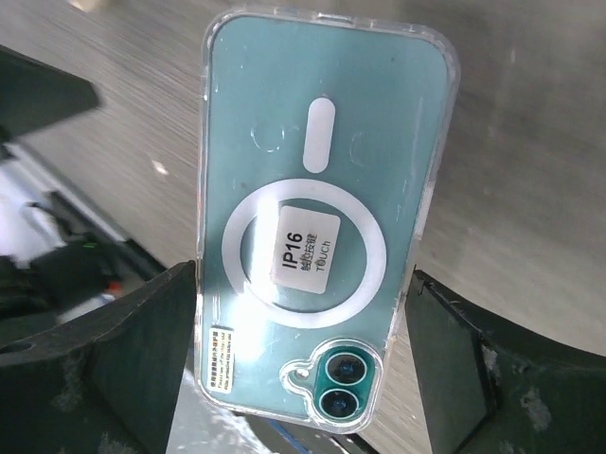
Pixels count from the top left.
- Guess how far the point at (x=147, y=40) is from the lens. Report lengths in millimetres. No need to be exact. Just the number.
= 250
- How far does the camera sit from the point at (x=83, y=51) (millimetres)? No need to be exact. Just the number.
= 300
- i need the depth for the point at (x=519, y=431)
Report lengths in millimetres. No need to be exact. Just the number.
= 67
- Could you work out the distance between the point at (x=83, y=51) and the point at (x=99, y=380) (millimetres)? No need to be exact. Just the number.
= 299
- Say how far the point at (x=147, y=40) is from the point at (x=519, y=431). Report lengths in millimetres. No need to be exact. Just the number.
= 270
